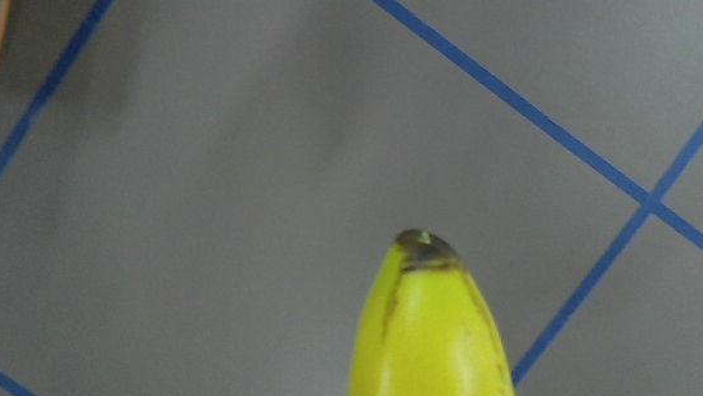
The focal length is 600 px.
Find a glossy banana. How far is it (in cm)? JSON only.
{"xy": [431, 385], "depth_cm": 16.9}
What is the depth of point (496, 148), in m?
0.439
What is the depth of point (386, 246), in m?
0.448
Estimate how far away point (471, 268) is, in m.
0.450
